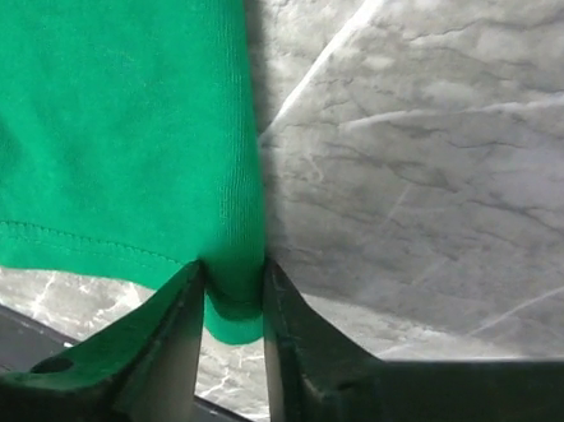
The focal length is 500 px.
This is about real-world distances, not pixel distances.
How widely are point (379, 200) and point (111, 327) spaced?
65mm

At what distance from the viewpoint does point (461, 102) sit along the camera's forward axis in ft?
0.316

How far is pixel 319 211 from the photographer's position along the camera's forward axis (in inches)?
5.00

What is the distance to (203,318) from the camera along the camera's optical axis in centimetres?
16.8

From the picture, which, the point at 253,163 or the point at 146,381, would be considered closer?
the point at 146,381

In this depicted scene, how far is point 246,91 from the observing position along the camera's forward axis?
0.107 meters

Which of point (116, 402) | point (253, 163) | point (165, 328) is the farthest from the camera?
point (253, 163)

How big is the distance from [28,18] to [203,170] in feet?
0.175

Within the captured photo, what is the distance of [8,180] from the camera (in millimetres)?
151

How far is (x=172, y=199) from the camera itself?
13.7 centimetres

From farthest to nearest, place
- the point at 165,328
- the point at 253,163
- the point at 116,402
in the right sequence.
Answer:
the point at 253,163, the point at 165,328, the point at 116,402

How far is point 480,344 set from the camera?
141 millimetres

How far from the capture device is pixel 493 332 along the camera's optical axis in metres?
0.136

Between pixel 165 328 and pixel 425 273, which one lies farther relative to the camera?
pixel 425 273

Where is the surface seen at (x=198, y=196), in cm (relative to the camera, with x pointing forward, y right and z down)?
(13.2, -2.2, -0.4)

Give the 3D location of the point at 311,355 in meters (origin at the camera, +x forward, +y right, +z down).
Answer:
(0.080, 0.005, 0.023)

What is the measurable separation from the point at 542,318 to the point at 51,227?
0.485ft

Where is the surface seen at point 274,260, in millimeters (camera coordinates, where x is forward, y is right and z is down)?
(144, -2, 14)

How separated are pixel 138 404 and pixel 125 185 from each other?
82 mm

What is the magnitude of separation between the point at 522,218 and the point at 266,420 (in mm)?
157

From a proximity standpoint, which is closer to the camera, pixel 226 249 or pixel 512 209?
pixel 512 209

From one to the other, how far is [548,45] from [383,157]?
0.037m

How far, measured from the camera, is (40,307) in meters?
0.227
